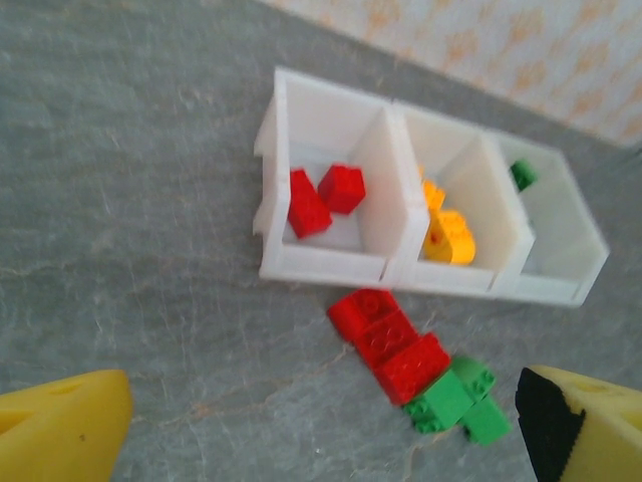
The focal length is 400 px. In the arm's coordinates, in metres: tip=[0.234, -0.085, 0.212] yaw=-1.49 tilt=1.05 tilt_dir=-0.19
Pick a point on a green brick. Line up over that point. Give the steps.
Green brick: at (487, 424)
Going straight down, the gripper lands at: (195, 444)
Gap right in the picture ≈ 0.223 m
Gap up in the picture ≈ 0.018 m
Picture right, in the arm's axes = (cos(yaw), sin(yaw)) = (cos(-1.49), sin(-1.49)) = (0.081, -0.997)
Picture up, in the arm's axes = (-sin(yaw), cos(yaw)) = (0.997, 0.081)
Move = gap right · picture right + gap up · picture up = 0.223 · (0.081, -0.997) + 0.018 · (0.997, 0.081) = (0.036, -0.221) m
Target = tip + move = (0.234, -0.085) + (0.036, -0.221) = (0.270, -0.306) m
Length of the move = √(0.036² + (-0.221)²) = 0.224 m
Already lined up (within 0.02 m)? 0.224 ≥ 0.02, so no
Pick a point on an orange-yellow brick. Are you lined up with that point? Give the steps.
Orange-yellow brick: at (448, 243)
Going straight down, the gripper lands at: (195, 444)
Gap right in the picture ≈ 0.208 m
Gap up in the picture ≈ 0.177 m
Picture right, in the arm's axes = (cos(yaw), sin(yaw)) = (cos(-1.49), sin(-1.49)) = (0.081, -0.997)
Picture up, in the arm's axes = (-sin(yaw), cos(yaw)) = (0.997, 0.081)
Move = gap right · picture right + gap up · picture up = 0.208 · (0.081, -0.997) + 0.177 · (0.997, 0.081) = (0.193, -0.193) m
Target = tip + move = (0.234, -0.085) + (0.193, -0.193) = (0.427, -0.278) m
Length of the move = √(0.193² + (-0.193)²) = 0.273 m
Lined up (within 0.02 m)? 0.273 ≥ 0.02, so no
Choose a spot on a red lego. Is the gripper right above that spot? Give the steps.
Red lego: at (342, 188)
Going straight down, the gripper lands at: (195, 444)
Gap right in the picture ≈ 0.095 m
Gap up in the picture ≈ 0.212 m
Picture right, in the arm's axes = (cos(yaw), sin(yaw)) = (cos(-1.49), sin(-1.49)) = (0.081, -0.997)
Picture up, in the arm's axes = (-sin(yaw), cos(yaw)) = (0.997, 0.081)
Move = gap right · picture right + gap up · picture up = 0.095 · (0.081, -0.997) + 0.212 · (0.997, 0.081) = (0.219, -0.078) m
Target = tip + move = (0.234, -0.085) + (0.219, -0.078) = (0.453, -0.163) m
Length of the move = √(0.219² + (-0.078)²) = 0.232 m
Lined up (within 0.02 m)? 0.232 ≥ 0.02, so no
